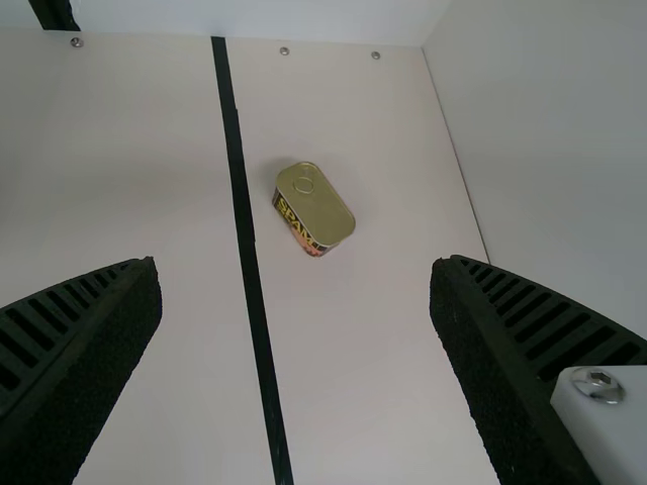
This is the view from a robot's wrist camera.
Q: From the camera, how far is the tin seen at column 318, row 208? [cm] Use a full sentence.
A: The camera sees the tin seen at column 318, row 208 at a depth of 43.3 centimetres.
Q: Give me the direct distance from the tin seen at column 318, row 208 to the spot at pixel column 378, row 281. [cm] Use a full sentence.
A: The direct distance between the tin seen at column 318, row 208 and the spot at pixel column 378, row 281 works out to 11.7 centimetres.
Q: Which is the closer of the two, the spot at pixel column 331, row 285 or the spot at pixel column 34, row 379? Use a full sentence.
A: In the comparison between the spot at pixel column 331, row 285 and the spot at pixel column 34, row 379, the closer to the camera is the spot at pixel column 34, row 379.
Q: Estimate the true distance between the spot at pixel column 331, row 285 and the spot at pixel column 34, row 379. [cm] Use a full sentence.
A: The spot at pixel column 34, row 379 lies at a distance from the spot at pixel column 331, row 285 of about 39.5 centimetres.
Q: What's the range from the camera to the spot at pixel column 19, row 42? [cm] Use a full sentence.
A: The distance from the camera to the spot at pixel column 19, row 42 is 45.8 centimetres.
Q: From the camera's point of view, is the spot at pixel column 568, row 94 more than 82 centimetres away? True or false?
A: false
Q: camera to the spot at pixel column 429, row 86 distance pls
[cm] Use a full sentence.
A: From the viewpoint of this photo, the spot at pixel column 429, row 86 is 60.5 centimetres away.
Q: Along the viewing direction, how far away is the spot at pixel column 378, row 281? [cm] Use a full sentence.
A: The spot at pixel column 378, row 281 has a depth from the camera of 47.5 centimetres.
